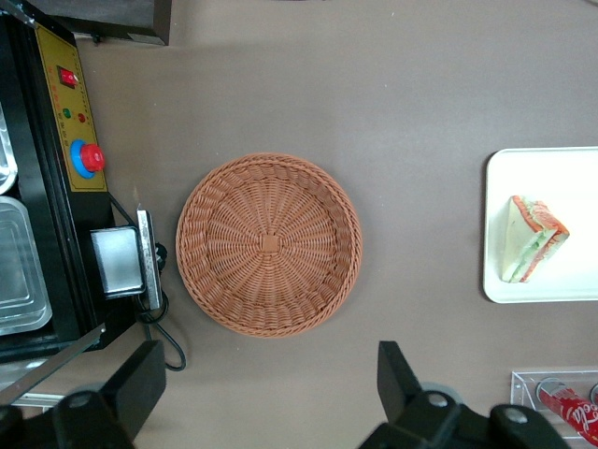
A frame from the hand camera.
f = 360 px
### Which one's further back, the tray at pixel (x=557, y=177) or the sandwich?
the tray

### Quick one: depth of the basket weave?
23.8 inches

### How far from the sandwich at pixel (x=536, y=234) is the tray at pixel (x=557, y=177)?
6.1 inches

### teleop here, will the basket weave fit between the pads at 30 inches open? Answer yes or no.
yes

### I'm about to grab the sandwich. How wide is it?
3.5 inches

